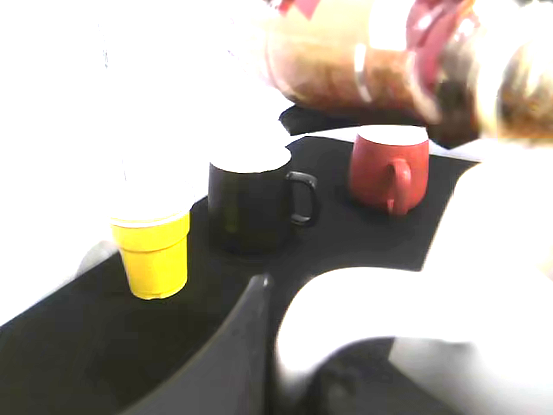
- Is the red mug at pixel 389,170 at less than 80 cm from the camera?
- Yes
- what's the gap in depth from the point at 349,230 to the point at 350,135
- Something like 26.3 cm.
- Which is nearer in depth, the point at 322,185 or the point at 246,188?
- The point at 246,188 is in front.
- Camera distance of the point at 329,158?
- I'd estimate 65.4 cm.
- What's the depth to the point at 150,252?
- 33.9 cm.
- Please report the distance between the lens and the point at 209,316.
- Close to 34.3 cm.
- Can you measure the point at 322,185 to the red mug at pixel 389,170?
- That's roughly 11.2 cm.
